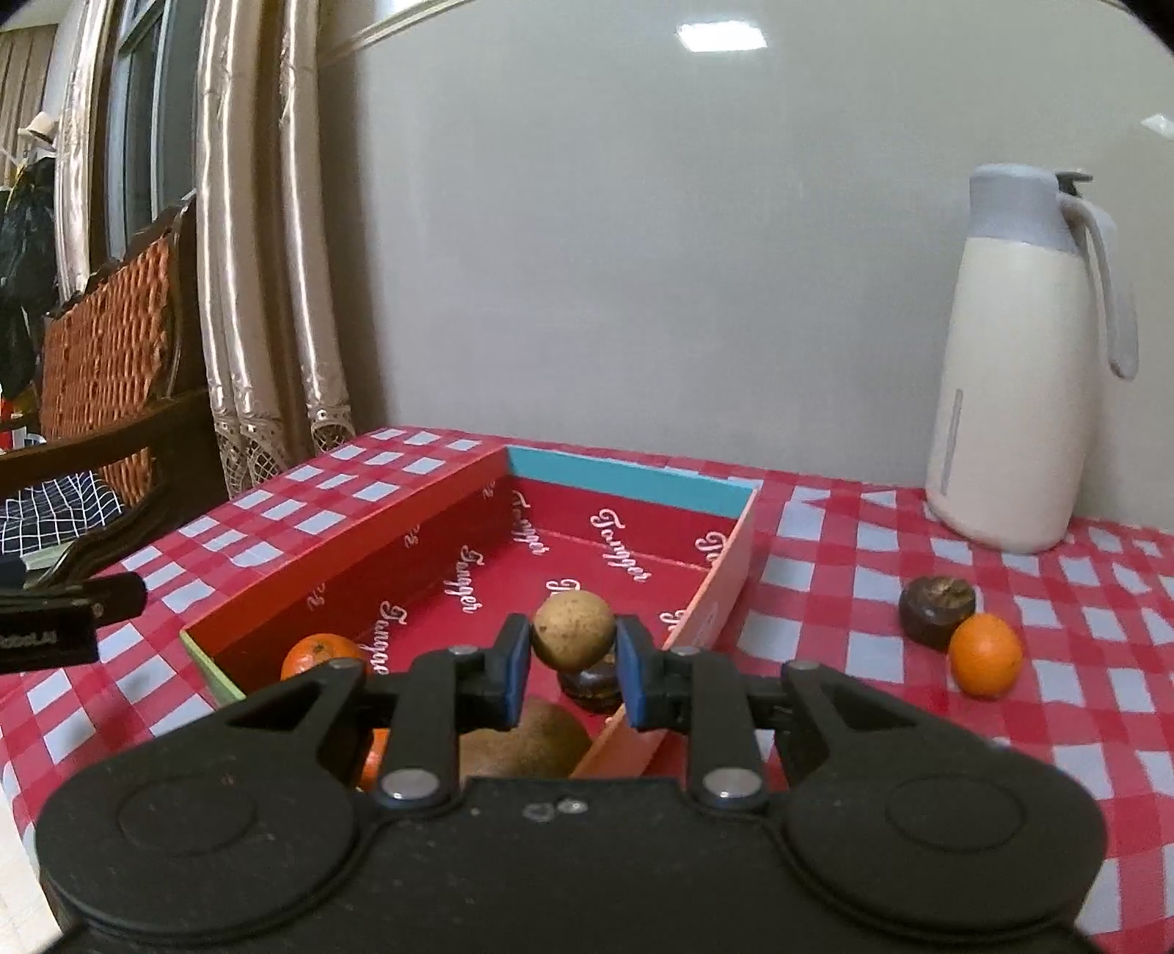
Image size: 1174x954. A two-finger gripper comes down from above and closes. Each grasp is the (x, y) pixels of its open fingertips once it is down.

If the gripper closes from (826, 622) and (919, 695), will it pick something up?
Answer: No

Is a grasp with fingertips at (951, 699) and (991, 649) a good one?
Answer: Yes

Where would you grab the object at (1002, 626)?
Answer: [[925, 644], [1018, 716]]

